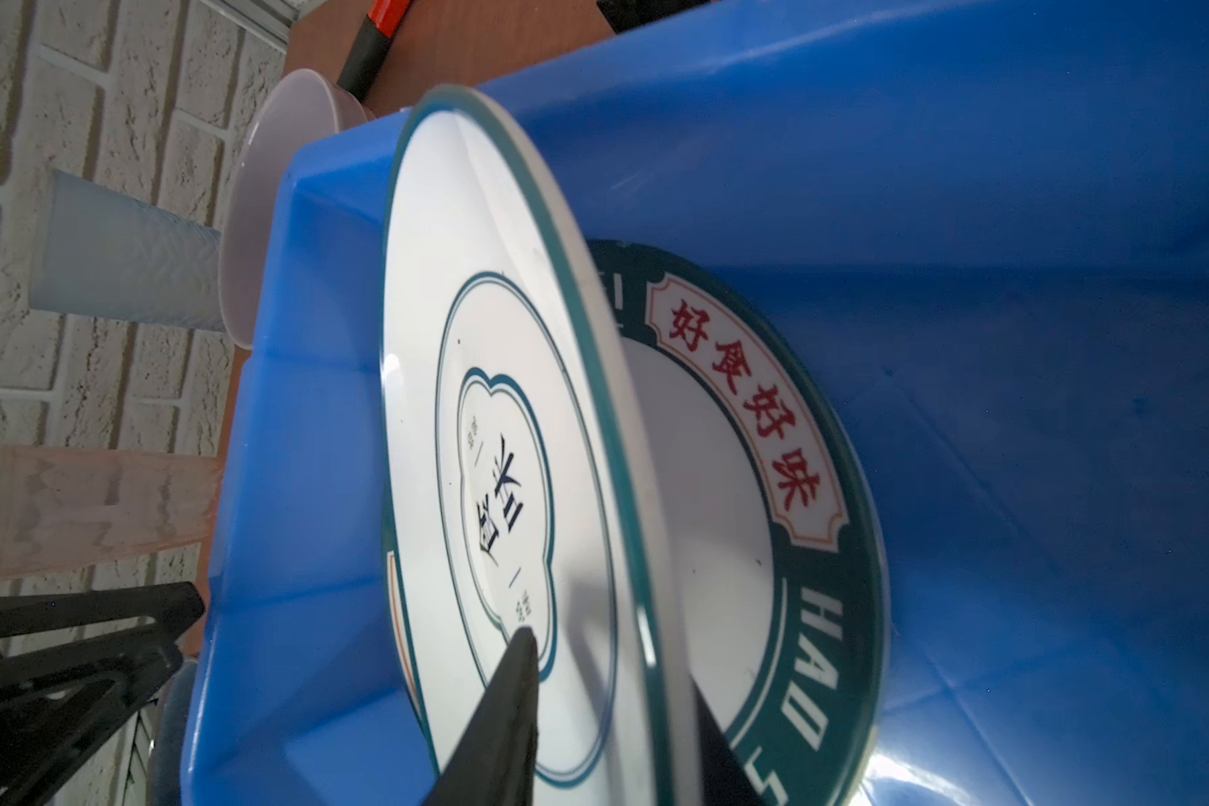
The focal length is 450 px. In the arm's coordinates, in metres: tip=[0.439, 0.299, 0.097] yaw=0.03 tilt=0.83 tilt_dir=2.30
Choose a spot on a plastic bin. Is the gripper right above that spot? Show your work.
Plastic bin: at (966, 186)
Going straight down, the gripper lands at: (594, 644)
Gap right in the picture: about 0.073 m
Gap up in the picture: about 0.089 m
Picture right, in the arm's axes = (cos(yaw), sin(yaw)) = (cos(0.03), sin(0.03)) = (1.000, 0.030)
Picture up, in the arm's axes = (-sin(yaw), cos(yaw)) = (-0.030, 1.000)
Move = gap right * picture right + gap up * picture up = 0.073 * (1.000, 0.030) + 0.089 * (-0.030, 1.000) = (0.070, 0.091) m
New position = tip + move = (0.439, 0.299) + (0.070, 0.091) = (0.509, 0.390) m
Length of the move = sqrt(0.070^2 + 0.091^2) = 0.115 m
Lined up (within 0.02 m)? 0.115 >= 0.02, so no
